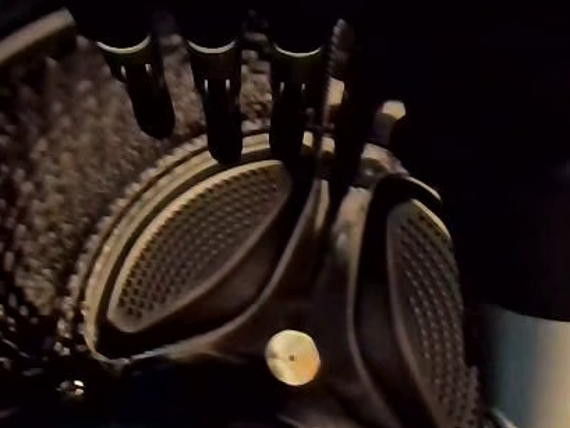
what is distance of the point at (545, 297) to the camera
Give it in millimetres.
78 mm
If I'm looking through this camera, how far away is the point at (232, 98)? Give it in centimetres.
13.1 cm
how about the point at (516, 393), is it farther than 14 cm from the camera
No
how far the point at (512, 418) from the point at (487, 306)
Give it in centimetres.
3.2 cm
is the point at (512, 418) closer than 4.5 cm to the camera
No
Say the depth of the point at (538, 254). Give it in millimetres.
71 mm
